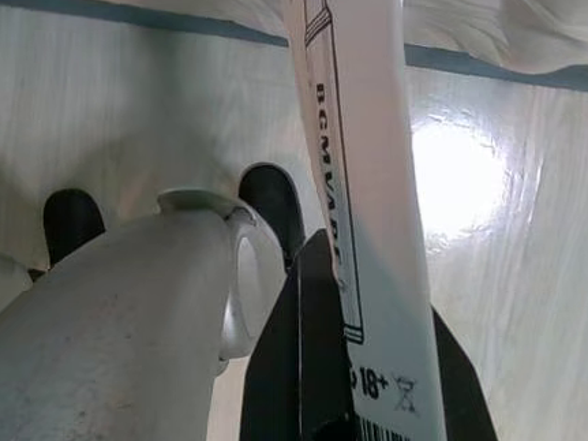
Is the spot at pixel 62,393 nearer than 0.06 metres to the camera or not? no
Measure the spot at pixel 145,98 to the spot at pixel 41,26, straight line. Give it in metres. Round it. 0.15 metres
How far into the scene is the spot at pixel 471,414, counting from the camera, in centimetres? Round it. 7 centimetres
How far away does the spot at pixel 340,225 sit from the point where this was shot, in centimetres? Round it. 7 centimetres
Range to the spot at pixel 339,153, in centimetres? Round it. 6 centimetres
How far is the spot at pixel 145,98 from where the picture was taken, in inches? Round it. 24 inches
